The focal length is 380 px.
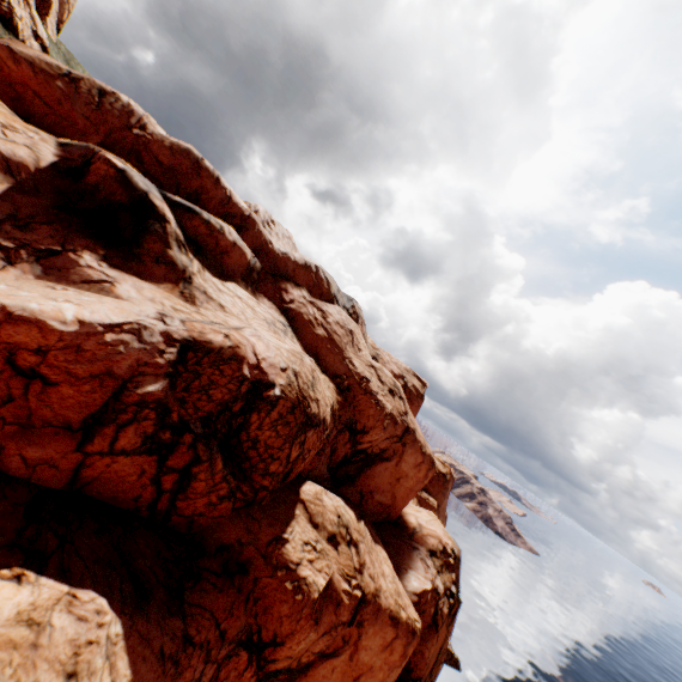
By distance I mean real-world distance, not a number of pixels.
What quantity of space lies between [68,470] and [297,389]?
34.2 feet

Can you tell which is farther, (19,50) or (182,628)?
(19,50)

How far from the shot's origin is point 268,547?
18.5 metres

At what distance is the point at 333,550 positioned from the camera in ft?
70.7

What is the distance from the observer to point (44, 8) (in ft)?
230

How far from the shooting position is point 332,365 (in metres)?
31.1

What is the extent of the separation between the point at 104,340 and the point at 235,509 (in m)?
10.2

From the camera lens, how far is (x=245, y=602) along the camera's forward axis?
1733cm

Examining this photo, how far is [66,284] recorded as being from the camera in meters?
16.7

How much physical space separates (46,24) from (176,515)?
4010 inches

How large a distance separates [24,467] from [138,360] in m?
5.29

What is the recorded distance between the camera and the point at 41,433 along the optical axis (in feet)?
44.4

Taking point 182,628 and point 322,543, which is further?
point 322,543

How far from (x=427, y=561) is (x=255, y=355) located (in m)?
26.8

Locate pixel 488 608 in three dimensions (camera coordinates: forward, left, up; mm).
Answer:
(71570, -27434, -50075)

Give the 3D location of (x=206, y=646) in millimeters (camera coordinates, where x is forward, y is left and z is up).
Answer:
(15128, 5561, -12559)

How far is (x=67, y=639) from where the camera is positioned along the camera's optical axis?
31.8 ft

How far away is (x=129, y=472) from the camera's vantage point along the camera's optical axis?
1493 centimetres

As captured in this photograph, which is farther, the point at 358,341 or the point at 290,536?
the point at 358,341

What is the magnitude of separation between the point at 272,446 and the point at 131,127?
80.8 feet

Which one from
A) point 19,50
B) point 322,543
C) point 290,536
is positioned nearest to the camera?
point 290,536

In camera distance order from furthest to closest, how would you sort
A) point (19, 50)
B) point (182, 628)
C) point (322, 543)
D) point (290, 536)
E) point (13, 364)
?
point (19, 50) → point (322, 543) → point (290, 536) → point (182, 628) → point (13, 364)

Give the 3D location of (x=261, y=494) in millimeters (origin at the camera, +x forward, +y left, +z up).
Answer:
(19234, 4127, -7889)
